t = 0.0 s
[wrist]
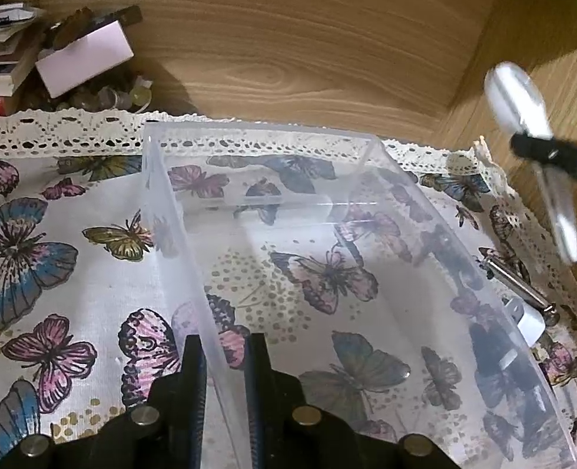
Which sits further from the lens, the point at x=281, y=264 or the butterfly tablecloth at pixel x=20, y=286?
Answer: the point at x=281, y=264
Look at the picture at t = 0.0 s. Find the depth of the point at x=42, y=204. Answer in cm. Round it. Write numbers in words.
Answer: nineteen centimetres
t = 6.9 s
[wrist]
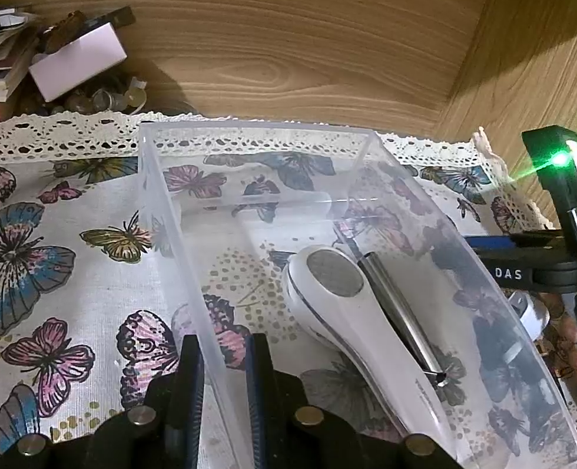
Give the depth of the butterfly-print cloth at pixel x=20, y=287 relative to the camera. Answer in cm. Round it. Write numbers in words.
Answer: sixteen centimetres
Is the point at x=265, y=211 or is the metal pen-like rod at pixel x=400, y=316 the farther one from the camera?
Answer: the point at x=265, y=211
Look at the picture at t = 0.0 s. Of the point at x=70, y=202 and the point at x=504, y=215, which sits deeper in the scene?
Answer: the point at x=504, y=215
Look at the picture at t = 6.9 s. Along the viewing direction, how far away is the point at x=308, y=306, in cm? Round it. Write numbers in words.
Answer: eighteen centimetres
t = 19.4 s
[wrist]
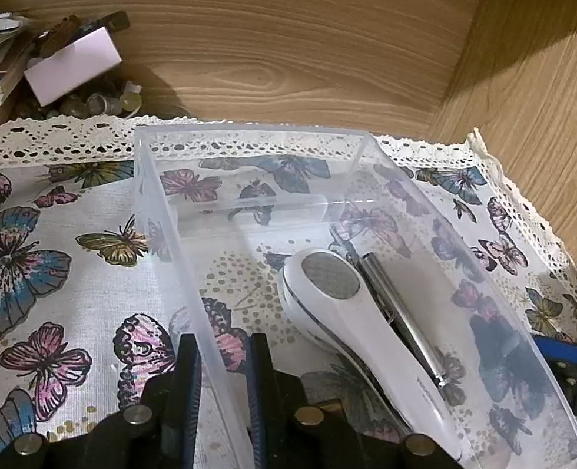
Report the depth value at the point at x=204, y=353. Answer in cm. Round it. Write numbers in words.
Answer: ten centimetres
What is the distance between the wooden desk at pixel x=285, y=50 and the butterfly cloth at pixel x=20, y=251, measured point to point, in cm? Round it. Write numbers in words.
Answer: thirty-one centimetres
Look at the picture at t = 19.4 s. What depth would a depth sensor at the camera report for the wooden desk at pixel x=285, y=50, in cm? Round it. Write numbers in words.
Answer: thirty-four centimetres
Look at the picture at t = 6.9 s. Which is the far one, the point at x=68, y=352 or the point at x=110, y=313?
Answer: the point at x=110, y=313
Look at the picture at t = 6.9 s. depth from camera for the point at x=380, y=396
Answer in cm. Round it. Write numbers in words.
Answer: seventeen centimetres
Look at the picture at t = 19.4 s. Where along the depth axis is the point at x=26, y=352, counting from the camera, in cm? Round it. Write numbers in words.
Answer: fourteen centimetres
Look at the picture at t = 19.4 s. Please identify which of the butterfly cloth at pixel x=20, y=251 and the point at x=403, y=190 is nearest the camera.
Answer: the butterfly cloth at pixel x=20, y=251
